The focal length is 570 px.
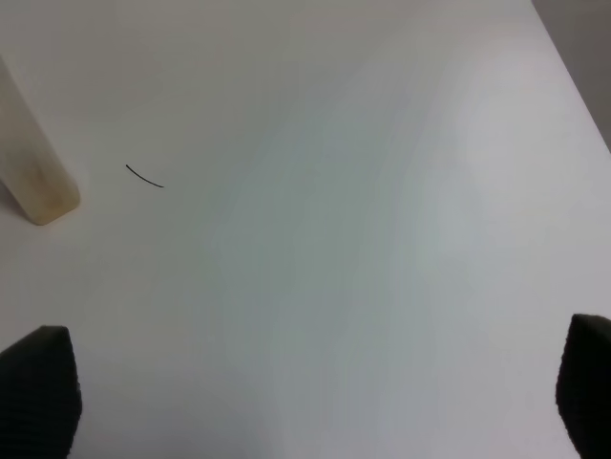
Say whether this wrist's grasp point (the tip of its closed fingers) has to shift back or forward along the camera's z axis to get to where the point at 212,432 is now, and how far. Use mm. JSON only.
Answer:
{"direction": "forward", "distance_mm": 217}

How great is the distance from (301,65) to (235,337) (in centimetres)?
28.6

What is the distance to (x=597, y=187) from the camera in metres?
0.462

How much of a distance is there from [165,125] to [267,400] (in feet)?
0.837

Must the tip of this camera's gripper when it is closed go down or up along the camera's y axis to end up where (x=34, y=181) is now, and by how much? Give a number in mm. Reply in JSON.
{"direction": "up", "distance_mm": 65}

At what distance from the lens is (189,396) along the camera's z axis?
13.78 inches

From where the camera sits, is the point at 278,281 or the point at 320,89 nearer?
the point at 278,281

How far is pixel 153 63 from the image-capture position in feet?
1.765

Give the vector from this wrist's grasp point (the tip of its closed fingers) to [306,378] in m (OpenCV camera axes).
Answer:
(-0.002, 0.059, 0.239)

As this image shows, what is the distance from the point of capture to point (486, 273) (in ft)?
1.341

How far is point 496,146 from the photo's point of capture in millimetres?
485

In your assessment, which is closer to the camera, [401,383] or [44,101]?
[401,383]

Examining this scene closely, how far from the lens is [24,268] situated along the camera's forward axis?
0.403 m

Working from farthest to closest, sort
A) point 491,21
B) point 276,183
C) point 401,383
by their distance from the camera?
point 491,21
point 276,183
point 401,383

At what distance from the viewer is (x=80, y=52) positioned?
1.788 ft

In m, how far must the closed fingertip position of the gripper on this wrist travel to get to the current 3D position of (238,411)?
0.242

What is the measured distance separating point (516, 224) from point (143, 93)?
332 millimetres

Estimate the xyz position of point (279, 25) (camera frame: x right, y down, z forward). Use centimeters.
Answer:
(-2.4, -21.0, 58.4)

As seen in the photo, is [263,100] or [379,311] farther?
[263,100]

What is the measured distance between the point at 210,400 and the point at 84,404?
251mm

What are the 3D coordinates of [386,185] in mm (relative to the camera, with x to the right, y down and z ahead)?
(66, -37, 455)

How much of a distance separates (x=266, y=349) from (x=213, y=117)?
223 mm

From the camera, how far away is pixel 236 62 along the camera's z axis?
54.5 centimetres

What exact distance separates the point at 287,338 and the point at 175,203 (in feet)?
0.467

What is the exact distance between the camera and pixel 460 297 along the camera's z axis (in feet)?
1.301

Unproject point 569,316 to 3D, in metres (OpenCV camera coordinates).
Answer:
(0.177, 0.056, 0.386)

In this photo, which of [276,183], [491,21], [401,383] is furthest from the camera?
[491,21]
